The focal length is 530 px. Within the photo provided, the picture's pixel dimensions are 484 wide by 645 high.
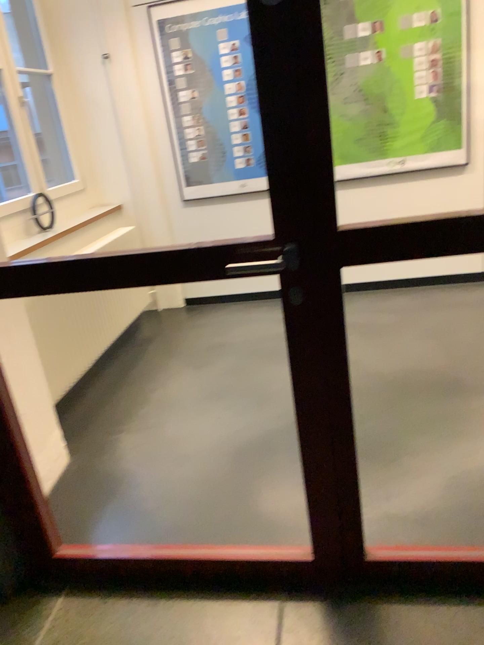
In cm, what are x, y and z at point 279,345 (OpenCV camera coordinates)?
(25, 19, 339)

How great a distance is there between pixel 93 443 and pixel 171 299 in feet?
6.43

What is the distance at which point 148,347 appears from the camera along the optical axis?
11.8 feet

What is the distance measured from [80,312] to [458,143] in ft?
8.80

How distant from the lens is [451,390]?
2619 mm

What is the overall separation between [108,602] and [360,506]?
2.98ft

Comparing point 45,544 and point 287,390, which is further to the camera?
point 287,390

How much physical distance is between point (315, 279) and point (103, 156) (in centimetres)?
309

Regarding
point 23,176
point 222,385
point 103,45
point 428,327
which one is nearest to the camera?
point 222,385

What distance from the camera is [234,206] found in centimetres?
398

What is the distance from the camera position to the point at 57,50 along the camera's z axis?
3.73 metres

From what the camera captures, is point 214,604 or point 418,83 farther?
point 418,83

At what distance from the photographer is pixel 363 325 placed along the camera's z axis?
351 cm

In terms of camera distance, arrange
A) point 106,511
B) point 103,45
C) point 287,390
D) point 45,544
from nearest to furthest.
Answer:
1. point 45,544
2. point 106,511
3. point 287,390
4. point 103,45

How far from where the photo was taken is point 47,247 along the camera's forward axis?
331 centimetres

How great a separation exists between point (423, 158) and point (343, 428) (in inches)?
108

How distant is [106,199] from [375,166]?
1.99 meters

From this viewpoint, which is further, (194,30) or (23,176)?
(23,176)

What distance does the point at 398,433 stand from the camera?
2330mm

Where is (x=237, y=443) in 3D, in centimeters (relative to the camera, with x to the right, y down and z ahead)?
(-2, 58, 244)

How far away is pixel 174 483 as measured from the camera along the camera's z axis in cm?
222

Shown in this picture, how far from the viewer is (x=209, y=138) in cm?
380

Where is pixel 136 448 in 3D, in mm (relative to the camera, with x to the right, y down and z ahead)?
(-491, 624, 2506)
